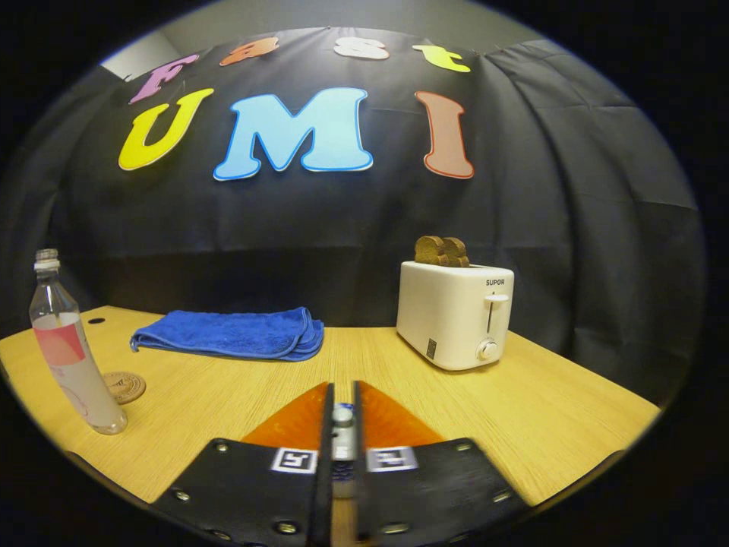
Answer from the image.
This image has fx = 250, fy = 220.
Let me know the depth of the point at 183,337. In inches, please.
Around 12.4 in.
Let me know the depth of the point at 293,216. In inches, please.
Around 17.9 in.
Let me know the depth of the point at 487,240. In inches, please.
Around 21.4 in.
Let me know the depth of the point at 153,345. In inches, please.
Around 11.3 in.
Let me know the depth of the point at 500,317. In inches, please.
Around 11.7 in.
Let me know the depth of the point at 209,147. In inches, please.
Around 15.7 in.
